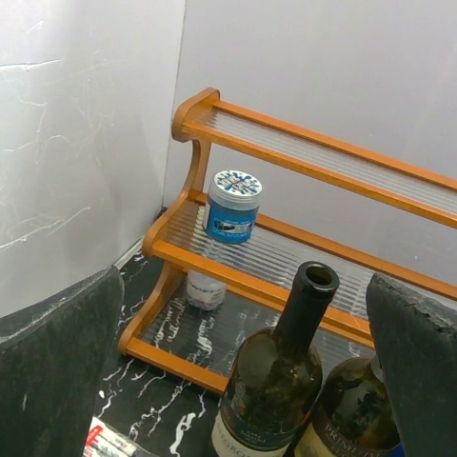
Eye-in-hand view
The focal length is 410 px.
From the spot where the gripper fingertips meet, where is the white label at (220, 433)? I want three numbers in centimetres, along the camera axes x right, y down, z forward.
(-2.2, 16.2, 21.7)

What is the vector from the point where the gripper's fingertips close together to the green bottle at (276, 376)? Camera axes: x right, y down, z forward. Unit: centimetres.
(2.4, 9.2, 16.3)

